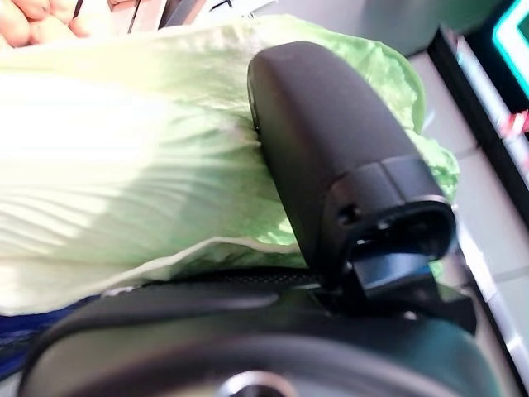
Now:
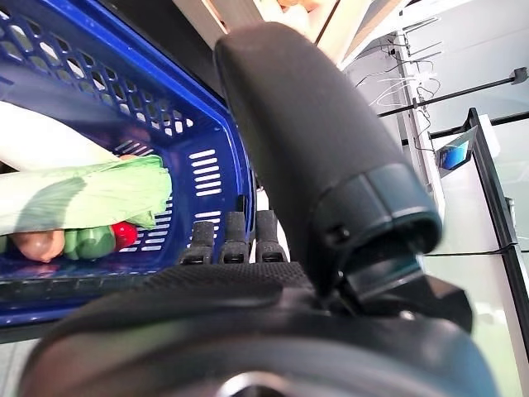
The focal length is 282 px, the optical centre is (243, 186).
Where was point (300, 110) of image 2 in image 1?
moved
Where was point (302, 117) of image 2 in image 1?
moved
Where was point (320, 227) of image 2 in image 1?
on the gripper
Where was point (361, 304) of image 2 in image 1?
on the gripper
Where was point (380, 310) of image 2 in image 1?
on the gripper
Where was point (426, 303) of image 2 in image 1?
on the gripper
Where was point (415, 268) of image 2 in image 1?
on the gripper
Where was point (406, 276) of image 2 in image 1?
on the gripper
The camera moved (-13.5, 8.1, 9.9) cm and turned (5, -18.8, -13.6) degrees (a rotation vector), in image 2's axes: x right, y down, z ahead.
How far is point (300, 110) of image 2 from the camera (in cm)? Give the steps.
Match in image 1: it moved, so can't triangulate
Estimated depth ≈ 6.5 cm
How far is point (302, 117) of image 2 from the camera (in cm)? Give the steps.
Match in image 1: it moved, so can't triangulate
Estimated depth ≈ 6.4 cm
